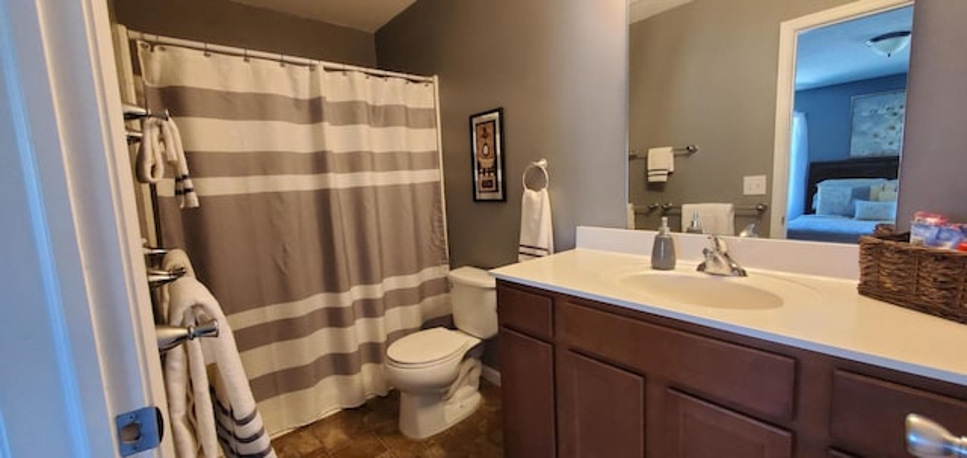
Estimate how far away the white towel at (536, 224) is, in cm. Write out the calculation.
Opposite edges: (532, 189), (532, 259)
Real size ≈ 32.5 cm
Size in the image = 259 - 189 = 70 px
Focal length ≈ 400 px
Distance from the camera = focal length × real size / size in the image = 400 × 32.5 / 70 = 185.7 cm
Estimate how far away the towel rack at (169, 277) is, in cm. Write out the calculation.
Opposite edges: (146, 276), (187, 272)
Real size ≈ 8.4 cm
Size in the image = √((187 - 146)² + (276 - 272)²) = 41 px
Distance from the camera = focal length × real size / size in the image = 400 × 8.4 / 41 = 82.0 cm
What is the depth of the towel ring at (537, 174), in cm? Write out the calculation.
Opposite edges: (538, 159), (538, 190)
Real size ≈ 14.7 cm
Size in the image = 190 - 159 = 31 px
Distance from the camera = focal length × real size / size in the image = 400 × 14.7 / 31 = 189.7 cm
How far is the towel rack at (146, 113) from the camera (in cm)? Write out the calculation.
Opposite edges: (122, 112), (169, 112)
Real size ≈ 9.7 cm
Size in the image = 169 - 122 = 47 px
Distance from the camera = focal length × real size / size in the image = 400 × 9.7 / 47 = 82.6 cm
